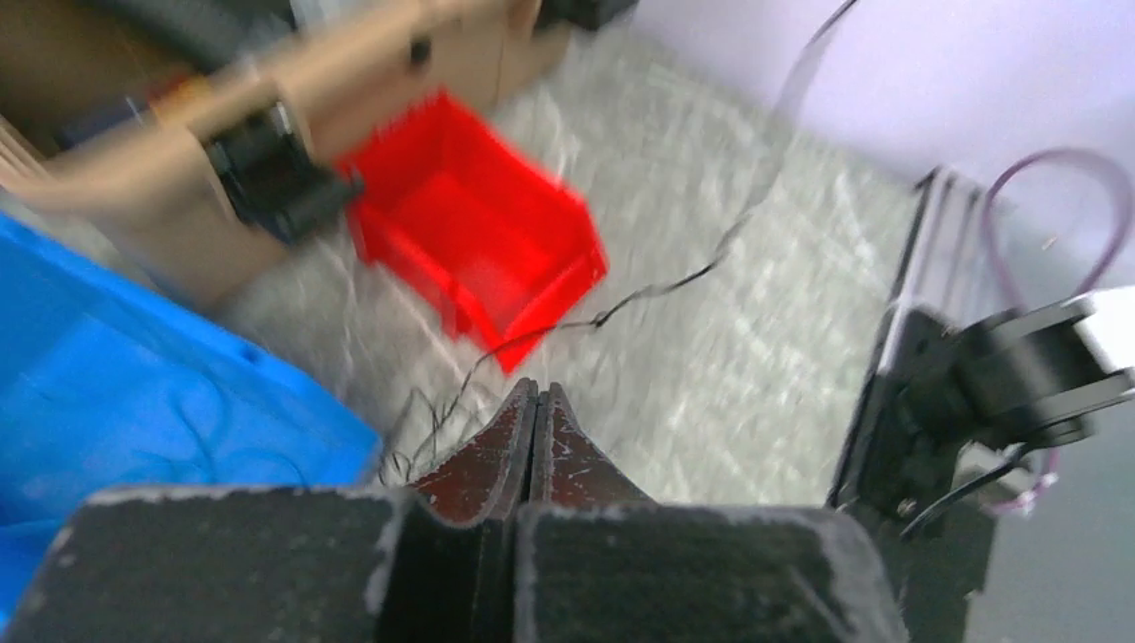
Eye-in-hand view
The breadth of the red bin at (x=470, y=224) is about 12.2 centimetres.
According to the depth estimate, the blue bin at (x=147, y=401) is 37.4 centimetres from the camera.
